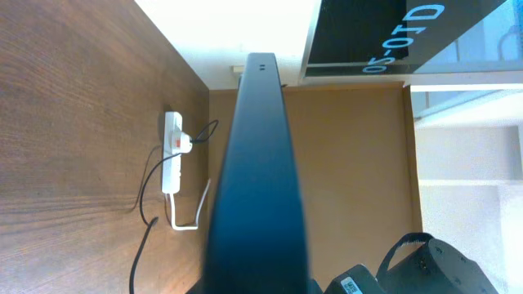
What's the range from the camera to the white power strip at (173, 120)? about 0.68m
